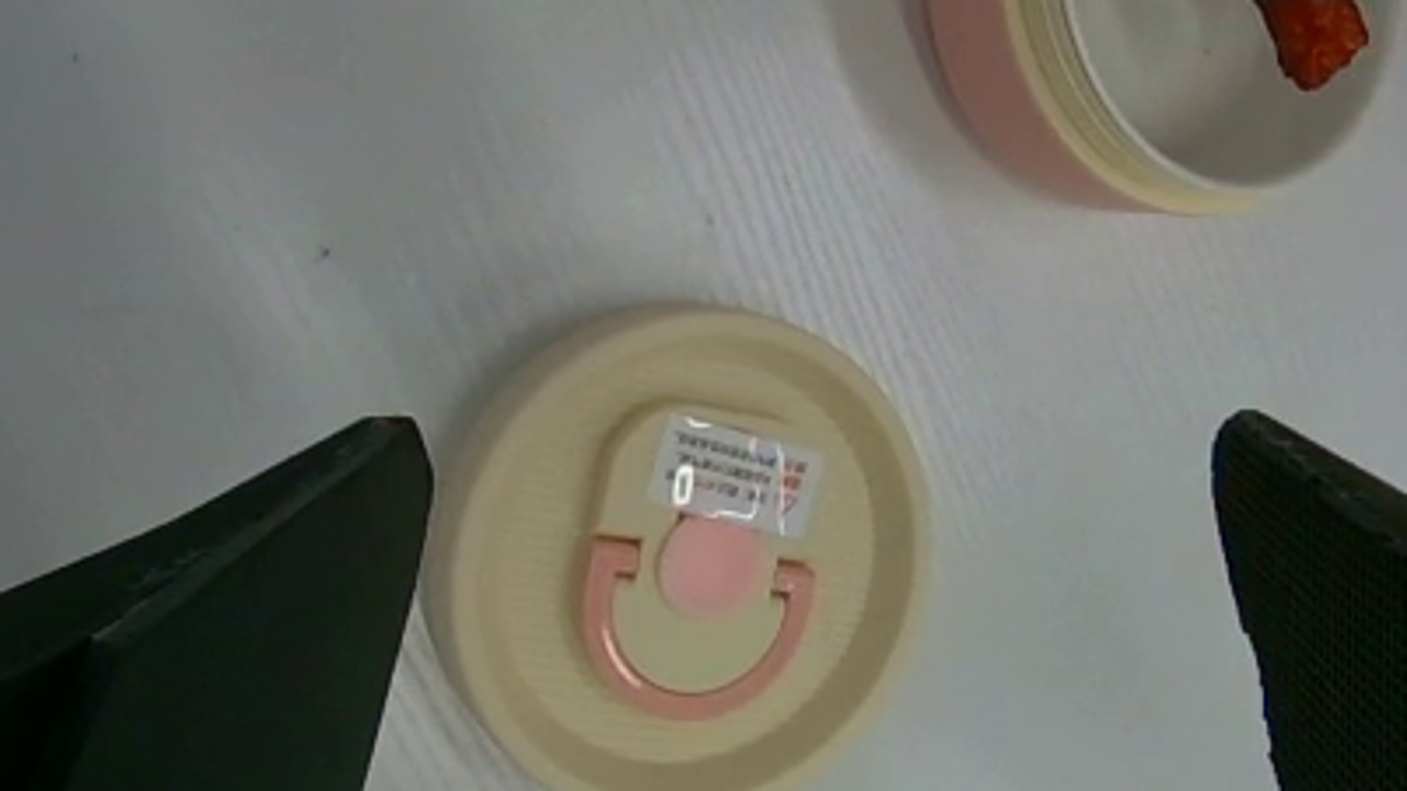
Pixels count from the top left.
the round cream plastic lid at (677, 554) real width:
11 cm.
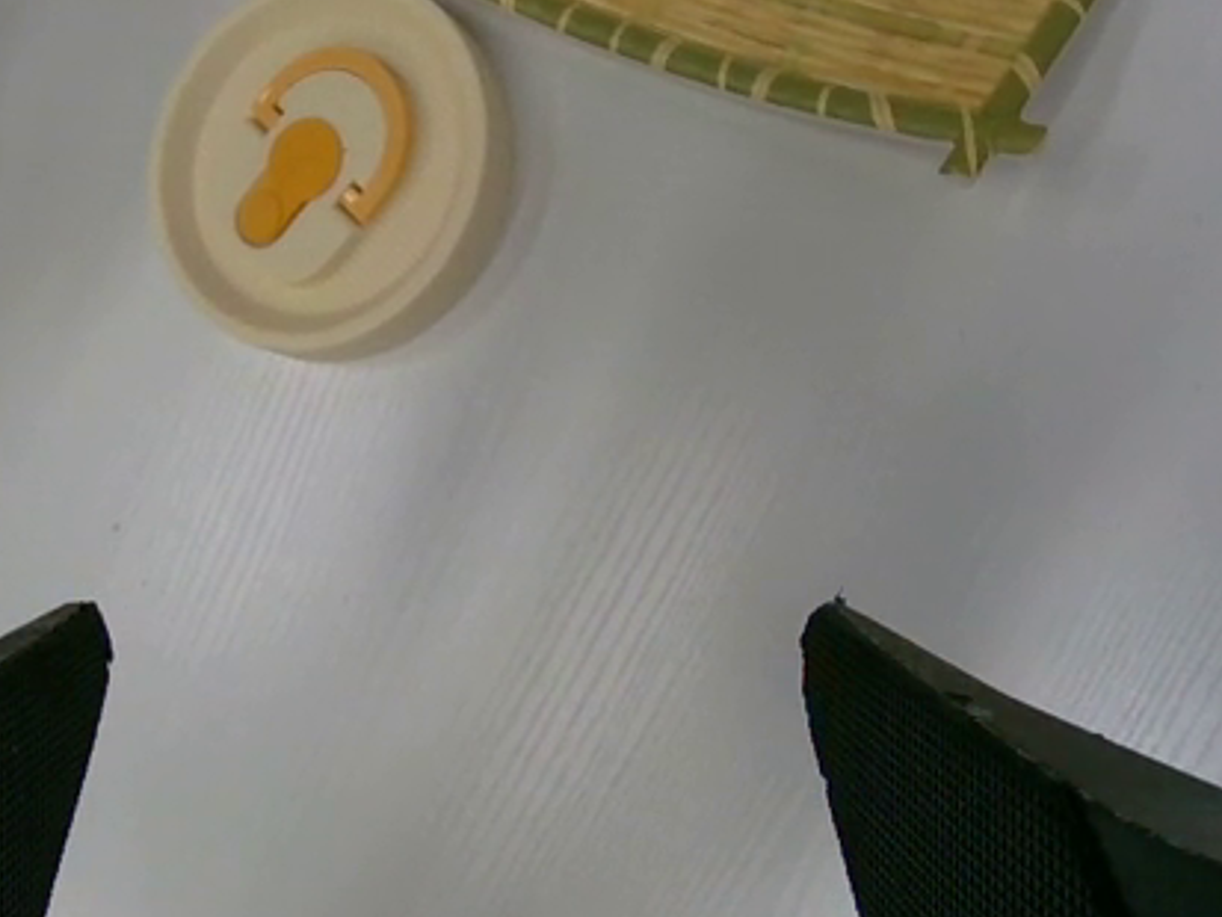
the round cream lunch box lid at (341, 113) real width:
11 cm.
